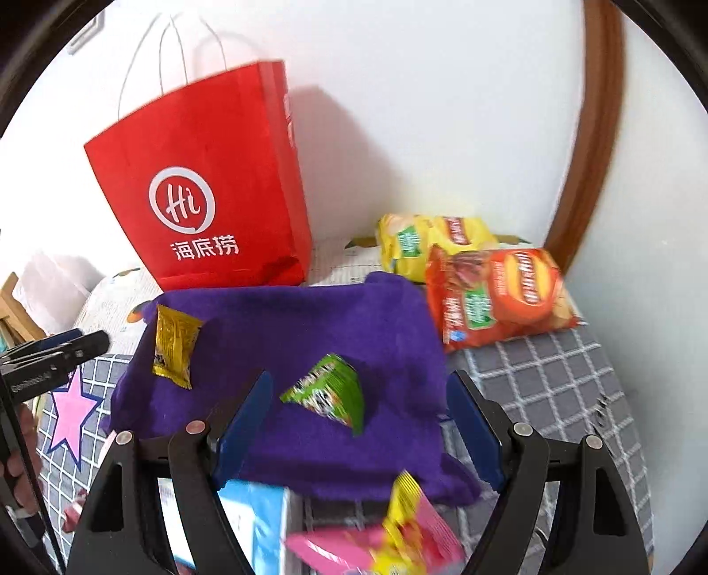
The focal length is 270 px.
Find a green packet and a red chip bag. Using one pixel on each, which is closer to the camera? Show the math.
Green packet: pixel (329, 393), depth: about 20.2 cm
Red chip bag: pixel (500, 296), depth: about 26.1 cm
Depths: 20.2 < 26.1
Closer to the camera: green packet
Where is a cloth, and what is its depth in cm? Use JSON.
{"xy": [288, 327], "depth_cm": 29.7}
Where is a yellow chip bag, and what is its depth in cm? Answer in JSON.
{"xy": [424, 243], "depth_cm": 32.0}
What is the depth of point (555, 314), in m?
0.26
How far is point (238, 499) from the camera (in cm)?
13.4
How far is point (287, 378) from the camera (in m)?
0.26
